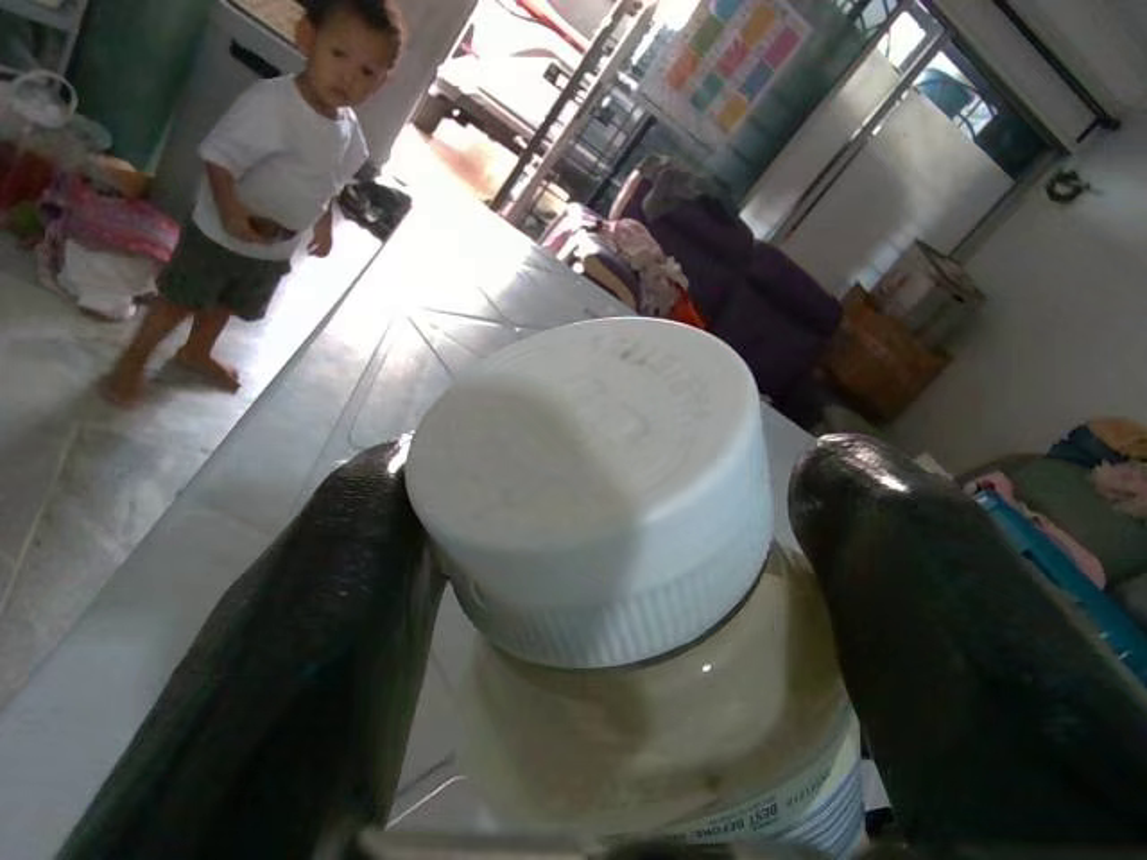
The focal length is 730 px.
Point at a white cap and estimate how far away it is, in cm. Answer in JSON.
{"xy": [586, 475], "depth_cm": 7.0}
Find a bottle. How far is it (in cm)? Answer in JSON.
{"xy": [651, 690], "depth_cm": 7.6}
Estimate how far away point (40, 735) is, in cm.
15.0
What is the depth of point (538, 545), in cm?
6.6
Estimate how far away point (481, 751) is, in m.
0.092
